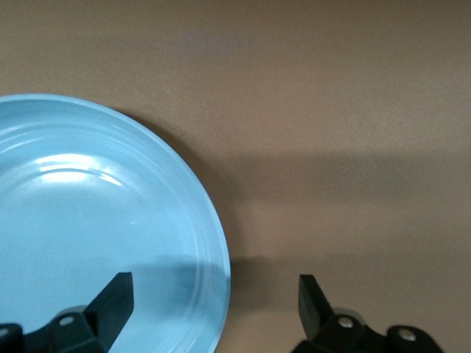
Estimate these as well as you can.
Prompt: In the direction the gripper is pointing, how far off is the blue plate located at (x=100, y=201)?
Response: ~0.4 in

Prompt: Operator question: how far should I jog the arm left/right and up/down to center on the blue plate?
Response: left by 2.8 in and up by 1.7 in

